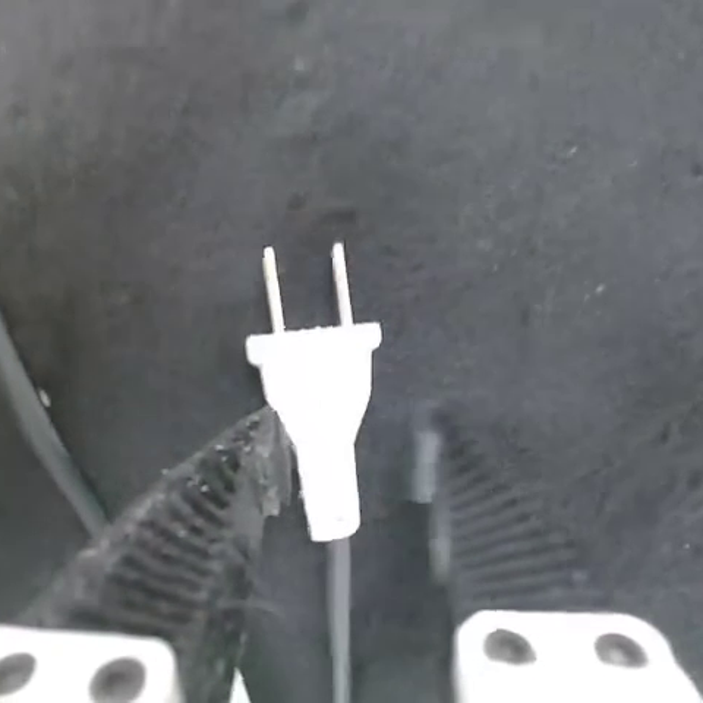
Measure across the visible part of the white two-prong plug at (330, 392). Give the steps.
Actual size ≈ 2.0 cm
Endpoints: (262, 384), (369, 397)
Size in pixels = √((369 - 262)² + (397 - 384)²) = 108 px
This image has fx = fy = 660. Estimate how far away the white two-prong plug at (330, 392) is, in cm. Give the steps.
Distance from the camera = focal length · actual size / size in pixels = 660 · 2.0 / 108 = 12.2 cm
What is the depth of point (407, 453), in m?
0.134
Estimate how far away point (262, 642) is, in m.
0.140
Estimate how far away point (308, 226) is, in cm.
12.4
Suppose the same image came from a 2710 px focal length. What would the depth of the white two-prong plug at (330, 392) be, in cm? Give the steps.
Distance from the camera = focal length · actual size / size in pixels = 2710 · 2.0 / 108 = 50.2 cm
